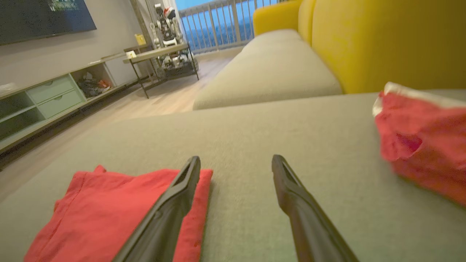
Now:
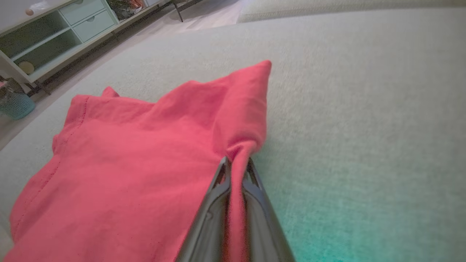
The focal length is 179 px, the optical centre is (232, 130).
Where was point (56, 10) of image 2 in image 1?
[24, 91]
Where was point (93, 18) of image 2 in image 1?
[61, 97]
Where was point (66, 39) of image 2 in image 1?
[29, 116]
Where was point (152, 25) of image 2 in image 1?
[119, 101]
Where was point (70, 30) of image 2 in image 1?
[34, 108]
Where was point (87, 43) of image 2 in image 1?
[51, 119]
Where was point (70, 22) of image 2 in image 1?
[37, 100]
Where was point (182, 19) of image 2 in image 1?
[148, 97]
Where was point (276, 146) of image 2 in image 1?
[208, 192]
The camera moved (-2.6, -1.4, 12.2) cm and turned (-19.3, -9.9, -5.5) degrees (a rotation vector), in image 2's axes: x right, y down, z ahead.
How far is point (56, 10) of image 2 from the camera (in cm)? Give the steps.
Same point in image 1: (24, 91)
Lens distortion: too large to triangulate
Depth ≈ 132.1 cm
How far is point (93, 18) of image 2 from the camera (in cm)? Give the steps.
Same point in image 1: (61, 97)
Lens distortion: too large to triangulate
Depth ≈ 153.0 cm
